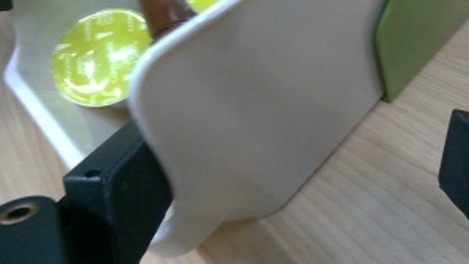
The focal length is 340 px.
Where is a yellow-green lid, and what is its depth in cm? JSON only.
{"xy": [105, 41], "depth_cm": 16.7}
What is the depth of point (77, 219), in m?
0.061
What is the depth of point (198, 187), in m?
0.089
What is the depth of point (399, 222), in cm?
15.0
